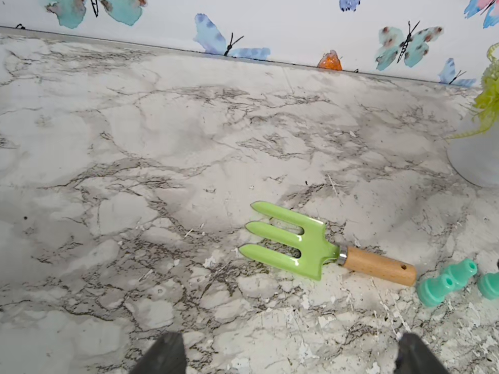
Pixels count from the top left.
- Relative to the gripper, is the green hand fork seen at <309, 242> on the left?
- no
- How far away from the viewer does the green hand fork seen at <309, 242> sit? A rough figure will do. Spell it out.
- thirty-seven centimetres
